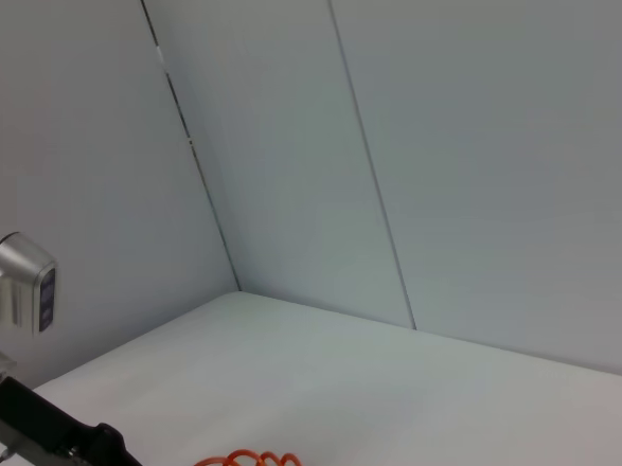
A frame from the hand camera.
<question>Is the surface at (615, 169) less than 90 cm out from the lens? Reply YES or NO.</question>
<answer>YES</answer>
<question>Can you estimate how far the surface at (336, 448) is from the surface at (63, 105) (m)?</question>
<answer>approximately 0.591 m</answer>
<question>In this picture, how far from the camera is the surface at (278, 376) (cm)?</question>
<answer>approximately 65.2 cm</answer>
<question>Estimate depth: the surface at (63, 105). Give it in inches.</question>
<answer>approximately 33.5 in</answer>
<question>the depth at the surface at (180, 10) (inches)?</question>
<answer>approximately 32.9 in</answer>
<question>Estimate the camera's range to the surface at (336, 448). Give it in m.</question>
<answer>approximately 0.504 m</answer>
